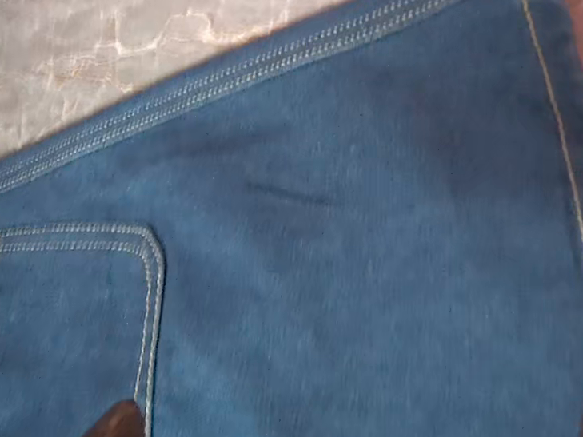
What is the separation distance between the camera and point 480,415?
191 millimetres

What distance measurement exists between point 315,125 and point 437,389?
0.356 feet

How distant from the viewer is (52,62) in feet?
1.056

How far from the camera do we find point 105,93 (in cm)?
29.9

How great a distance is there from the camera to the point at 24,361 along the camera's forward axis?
0.289m

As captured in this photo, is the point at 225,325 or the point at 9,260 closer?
the point at 225,325

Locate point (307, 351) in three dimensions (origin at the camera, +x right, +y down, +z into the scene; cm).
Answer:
(0.8, 4.7, 22.4)

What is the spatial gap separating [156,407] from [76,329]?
57 millimetres

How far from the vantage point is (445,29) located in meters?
0.203

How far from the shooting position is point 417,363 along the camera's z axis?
20.3cm

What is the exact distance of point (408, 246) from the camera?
20.9cm

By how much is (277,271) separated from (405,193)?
62 mm

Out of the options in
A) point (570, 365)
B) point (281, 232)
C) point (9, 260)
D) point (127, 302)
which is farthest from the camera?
point (9, 260)

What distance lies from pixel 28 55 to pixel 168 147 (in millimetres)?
130

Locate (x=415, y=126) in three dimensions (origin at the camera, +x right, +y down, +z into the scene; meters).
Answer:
(0.050, -0.035, 0.210)

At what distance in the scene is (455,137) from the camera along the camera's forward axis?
0.200 meters

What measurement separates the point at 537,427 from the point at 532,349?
2.3 cm

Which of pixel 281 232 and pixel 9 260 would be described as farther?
pixel 9 260

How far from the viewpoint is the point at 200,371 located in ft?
0.803

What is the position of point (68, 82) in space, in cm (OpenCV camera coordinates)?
(-12.4, -7.4, 31.3)

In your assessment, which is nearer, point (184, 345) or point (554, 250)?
point (554, 250)

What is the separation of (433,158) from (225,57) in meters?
0.115

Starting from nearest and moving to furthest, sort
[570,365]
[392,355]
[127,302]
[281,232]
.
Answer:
[570,365]
[392,355]
[281,232]
[127,302]
